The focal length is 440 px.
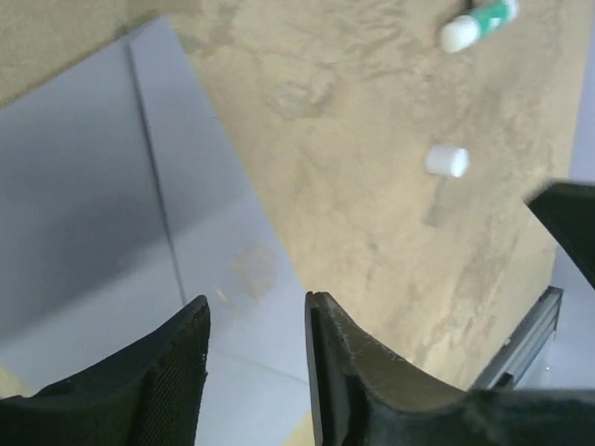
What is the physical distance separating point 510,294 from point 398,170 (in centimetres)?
32.6

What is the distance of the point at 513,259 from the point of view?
1.638 ft

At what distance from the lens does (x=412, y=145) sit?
0.941 ft

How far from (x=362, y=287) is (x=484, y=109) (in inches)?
7.27

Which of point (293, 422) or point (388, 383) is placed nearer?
point (388, 383)

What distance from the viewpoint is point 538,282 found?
603 millimetres

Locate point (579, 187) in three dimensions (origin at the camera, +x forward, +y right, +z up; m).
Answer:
(0.223, 0.141, 0.018)

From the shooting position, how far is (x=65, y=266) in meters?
0.145

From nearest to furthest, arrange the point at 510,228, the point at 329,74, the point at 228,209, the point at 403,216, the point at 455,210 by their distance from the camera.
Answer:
the point at 228,209
the point at 329,74
the point at 403,216
the point at 455,210
the point at 510,228

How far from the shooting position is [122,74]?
143 millimetres

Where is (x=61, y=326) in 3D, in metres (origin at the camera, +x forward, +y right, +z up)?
(0.149, -0.082, -0.036)

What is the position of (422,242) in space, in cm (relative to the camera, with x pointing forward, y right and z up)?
(32.8, 9.2, -1.4)

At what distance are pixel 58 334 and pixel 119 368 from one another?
0.268ft

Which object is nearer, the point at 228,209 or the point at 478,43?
the point at 228,209

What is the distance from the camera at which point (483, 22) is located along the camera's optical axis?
280 millimetres

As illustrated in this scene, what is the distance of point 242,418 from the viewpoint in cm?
22.7

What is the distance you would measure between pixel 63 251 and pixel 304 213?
11.7 centimetres

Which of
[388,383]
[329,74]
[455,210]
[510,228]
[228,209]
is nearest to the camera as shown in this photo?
[388,383]

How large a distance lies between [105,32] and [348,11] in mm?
124

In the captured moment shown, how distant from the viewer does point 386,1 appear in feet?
0.772

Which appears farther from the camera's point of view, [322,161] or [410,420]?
[322,161]

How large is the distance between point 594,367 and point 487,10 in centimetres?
64.7

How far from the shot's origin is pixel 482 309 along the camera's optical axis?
460mm
